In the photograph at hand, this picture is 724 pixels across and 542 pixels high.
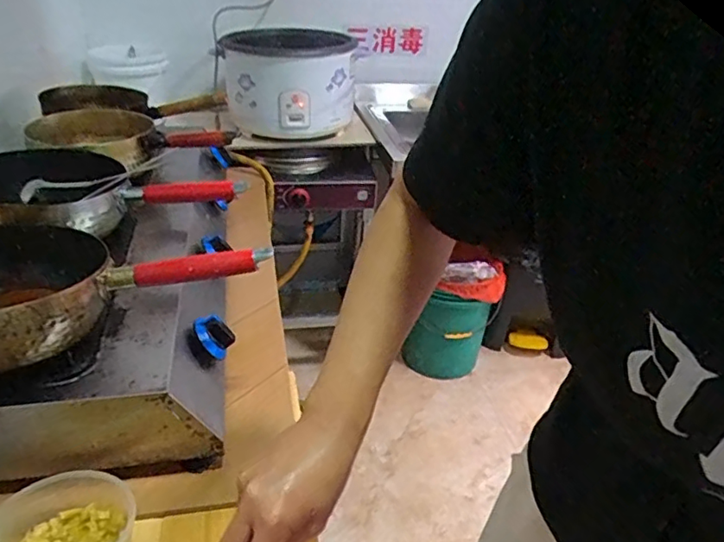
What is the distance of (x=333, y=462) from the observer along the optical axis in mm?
421

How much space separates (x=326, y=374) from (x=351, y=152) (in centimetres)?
134.8

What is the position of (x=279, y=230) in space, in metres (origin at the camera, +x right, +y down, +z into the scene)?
(-0.225, -0.112, 1.586)

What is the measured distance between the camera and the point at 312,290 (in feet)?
7.230

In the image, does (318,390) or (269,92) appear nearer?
(318,390)

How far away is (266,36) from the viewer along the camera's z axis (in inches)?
62.48

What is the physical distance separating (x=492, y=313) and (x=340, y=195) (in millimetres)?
617

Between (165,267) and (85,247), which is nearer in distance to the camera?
(165,267)

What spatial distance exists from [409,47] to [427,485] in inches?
52.50

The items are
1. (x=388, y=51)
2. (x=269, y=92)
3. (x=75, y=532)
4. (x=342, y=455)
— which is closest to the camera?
(x=342, y=455)

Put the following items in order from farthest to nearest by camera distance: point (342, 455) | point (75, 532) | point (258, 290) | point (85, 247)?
point (258, 290) → point (85, 247) → point (75, 532) → point (342, 455)

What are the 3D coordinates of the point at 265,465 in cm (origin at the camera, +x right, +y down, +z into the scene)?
(-6.8, 13.7, 40.8)

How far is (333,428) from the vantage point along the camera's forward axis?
1.414ft

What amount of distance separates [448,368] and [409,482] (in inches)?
16.64

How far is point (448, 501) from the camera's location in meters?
1.529

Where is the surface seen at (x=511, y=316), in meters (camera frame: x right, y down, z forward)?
(0.516, 0.157, 2.013)

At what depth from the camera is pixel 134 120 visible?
3.680ft

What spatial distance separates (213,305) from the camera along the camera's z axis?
2.840ft

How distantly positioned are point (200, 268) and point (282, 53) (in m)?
1.113

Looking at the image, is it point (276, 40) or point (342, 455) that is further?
point (276, 40)

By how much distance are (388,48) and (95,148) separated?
45.51 inches

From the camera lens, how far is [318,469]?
414mm

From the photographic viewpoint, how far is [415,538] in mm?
1437
